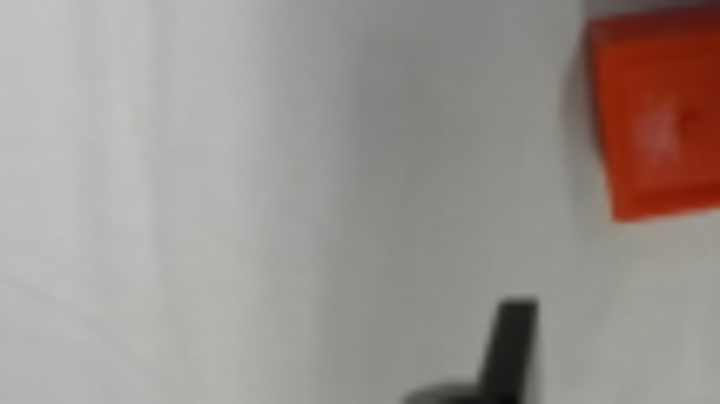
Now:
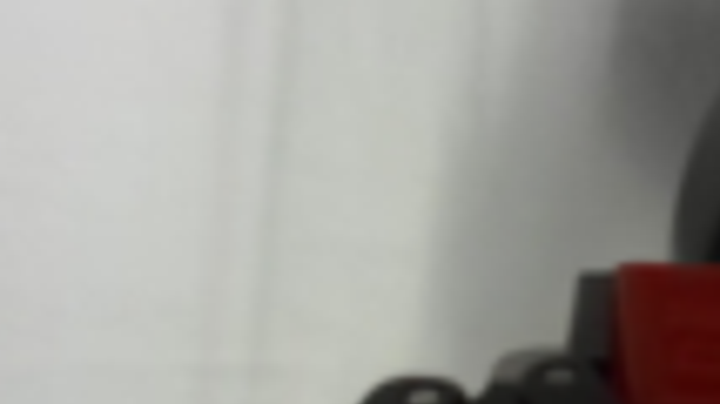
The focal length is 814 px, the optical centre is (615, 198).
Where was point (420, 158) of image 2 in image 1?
hidden
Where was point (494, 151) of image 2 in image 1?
out of view
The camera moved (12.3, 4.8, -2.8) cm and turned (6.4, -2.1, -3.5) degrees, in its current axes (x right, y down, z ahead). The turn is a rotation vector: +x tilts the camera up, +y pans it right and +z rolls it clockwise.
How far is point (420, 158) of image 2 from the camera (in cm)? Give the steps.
Match in image 1: hidden, so can't triangulate
Depth by eye ≈ 32.8 cm
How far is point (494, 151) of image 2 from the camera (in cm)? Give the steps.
Match in image 1: out of view, so can't triangulate
Depth by eye ≈ 32.7 cm
